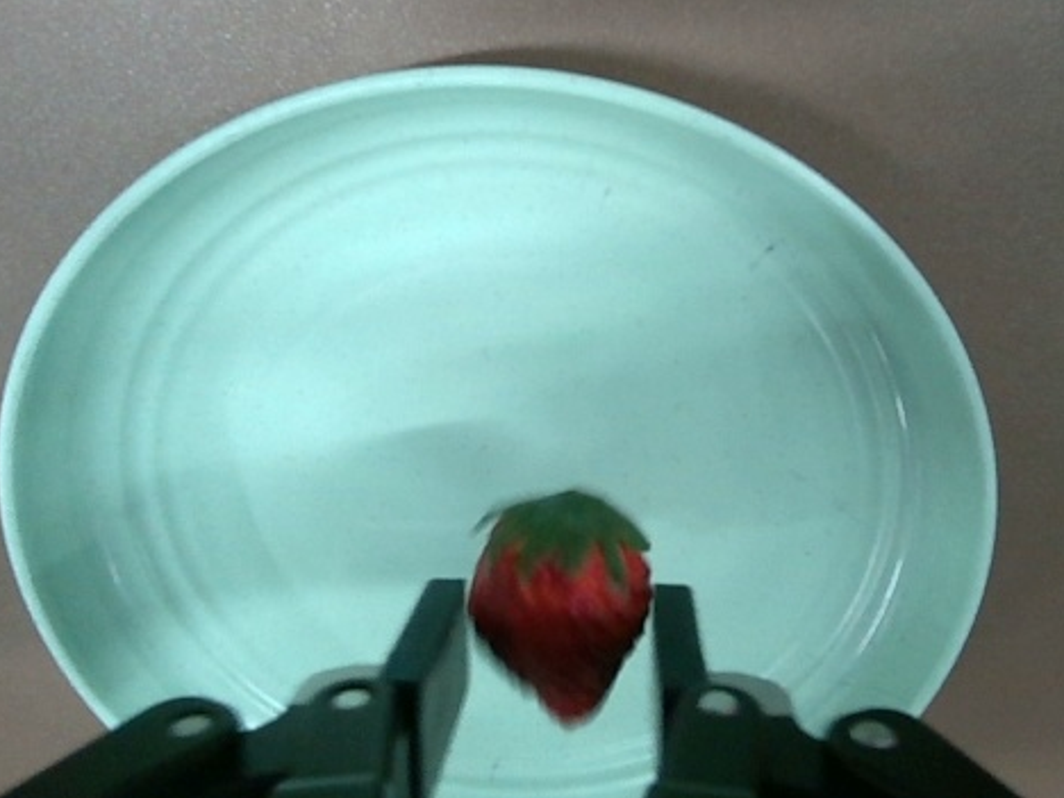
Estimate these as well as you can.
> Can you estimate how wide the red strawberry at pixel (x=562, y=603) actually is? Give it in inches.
Roughly 1.3in.
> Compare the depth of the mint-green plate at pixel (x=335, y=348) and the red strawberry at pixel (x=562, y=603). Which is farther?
The mint-green plate.
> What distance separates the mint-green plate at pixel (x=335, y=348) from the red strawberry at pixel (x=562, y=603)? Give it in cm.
Roughly 7.9cm.
